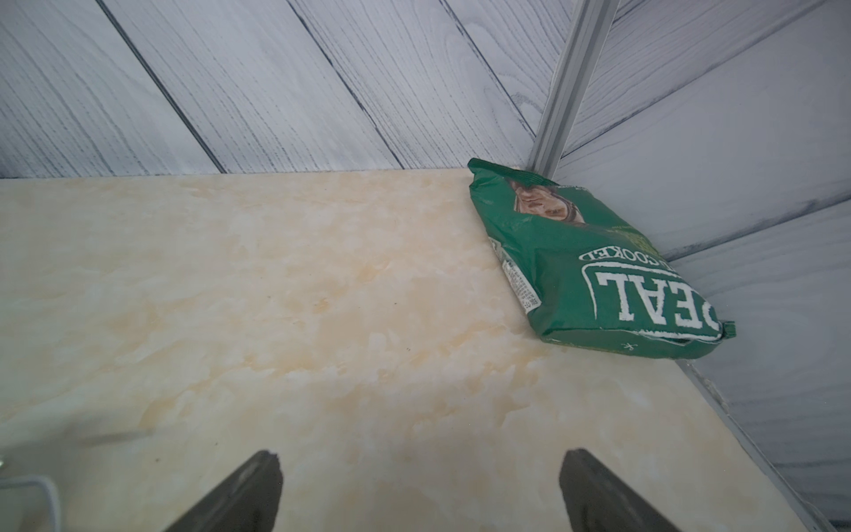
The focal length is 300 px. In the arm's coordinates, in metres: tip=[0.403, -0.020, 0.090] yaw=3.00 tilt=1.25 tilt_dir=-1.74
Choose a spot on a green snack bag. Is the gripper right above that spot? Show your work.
Green snack bag: at (599, 275)
Going straight down, the gripper lands at: (412, 504)
Error right in the picture ≈ 0.123 m
Error up in the picture ≈ 0.116 m
Picture right, in the arm's axes = (cos(yaw), sin(yaw)) = (cos(3.00), sin(3.00)) = (-0.990, 0.141)
Picture up, in the arm's axes = (-sin(yaw), cos(yaw)) = (-0.141, -0.990)
Move = error right · picture right + error up · picture up = 0.123 · (-0.990, 0.141) + 0.116 · (-0.141, -0.990) = (-0.138, -0.097) m
New position = tip + move = (0.403, -0.020) + (-0.138, -0.097) = (0.265, -0.117) m
Length of the move = √((-0.138)² + (-0.097)²) = 0.169 m
Lined up (within 0.02 m)? 0.169 ≥ 0.02, so no
